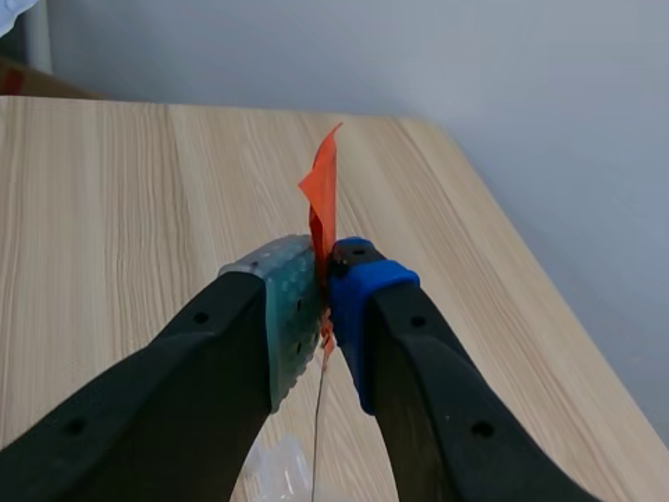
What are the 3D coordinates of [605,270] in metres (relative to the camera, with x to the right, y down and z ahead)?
(0.456, 0.033, 0.879)

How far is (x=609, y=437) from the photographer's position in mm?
494

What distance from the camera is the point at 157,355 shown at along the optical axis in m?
0.08

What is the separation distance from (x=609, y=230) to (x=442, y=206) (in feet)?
1.11

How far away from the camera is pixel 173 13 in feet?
2.75

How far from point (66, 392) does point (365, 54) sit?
589 millimetres

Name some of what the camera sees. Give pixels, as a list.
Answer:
- orange tag (321, 193)

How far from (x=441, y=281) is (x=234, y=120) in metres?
0.33

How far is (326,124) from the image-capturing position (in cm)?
73.8

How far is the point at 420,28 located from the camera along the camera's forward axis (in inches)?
29.05

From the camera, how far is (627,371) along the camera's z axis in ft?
3.28

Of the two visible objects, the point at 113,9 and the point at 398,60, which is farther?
the point at 113,9

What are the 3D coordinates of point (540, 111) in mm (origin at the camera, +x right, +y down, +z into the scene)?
(294, -199, 754)

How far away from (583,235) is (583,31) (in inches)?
12.80

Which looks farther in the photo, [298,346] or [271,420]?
[271,420]

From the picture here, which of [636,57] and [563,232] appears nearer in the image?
[636,57]

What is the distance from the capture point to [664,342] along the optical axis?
36.56 inches

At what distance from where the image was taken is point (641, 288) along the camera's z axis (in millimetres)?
877
